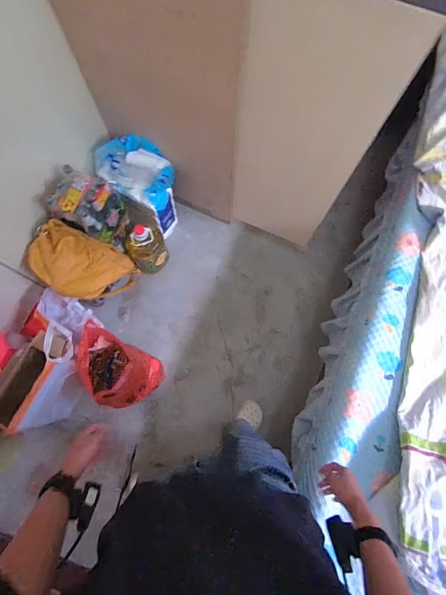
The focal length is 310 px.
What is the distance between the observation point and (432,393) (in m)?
0.882

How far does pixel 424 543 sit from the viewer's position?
2.337 feet

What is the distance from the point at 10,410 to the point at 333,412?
39.07 inches

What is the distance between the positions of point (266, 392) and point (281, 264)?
24.10 inches

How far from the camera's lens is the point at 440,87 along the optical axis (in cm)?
121.3

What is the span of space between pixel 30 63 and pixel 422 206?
1.280 meters

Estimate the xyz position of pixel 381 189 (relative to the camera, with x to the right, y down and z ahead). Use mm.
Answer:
(704, -477, 1386)

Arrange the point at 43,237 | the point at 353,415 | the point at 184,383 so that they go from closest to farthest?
the point at 353,415
the point at 43,237
the point at 184,383

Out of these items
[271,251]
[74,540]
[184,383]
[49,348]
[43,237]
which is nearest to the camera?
[74,540]

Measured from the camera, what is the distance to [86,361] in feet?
3.753

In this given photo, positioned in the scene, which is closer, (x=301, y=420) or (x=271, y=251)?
(x=301, y=420)

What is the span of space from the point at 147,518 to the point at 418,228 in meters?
1.093

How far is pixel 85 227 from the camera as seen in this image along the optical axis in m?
1.084

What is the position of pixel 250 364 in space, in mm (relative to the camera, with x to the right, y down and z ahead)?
(126, 305, 1431)

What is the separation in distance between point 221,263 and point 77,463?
3.651 ft

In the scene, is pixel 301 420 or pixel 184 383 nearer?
pixel 301 420

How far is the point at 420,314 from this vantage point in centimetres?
95.0

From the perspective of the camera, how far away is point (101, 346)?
46.38 inches

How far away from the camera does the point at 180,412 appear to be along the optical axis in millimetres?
1368

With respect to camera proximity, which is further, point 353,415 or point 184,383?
point 184,383

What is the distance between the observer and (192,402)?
1.386 m

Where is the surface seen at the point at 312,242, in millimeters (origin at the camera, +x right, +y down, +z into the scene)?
(429, -266, 1506)

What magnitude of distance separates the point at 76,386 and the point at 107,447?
0.270m
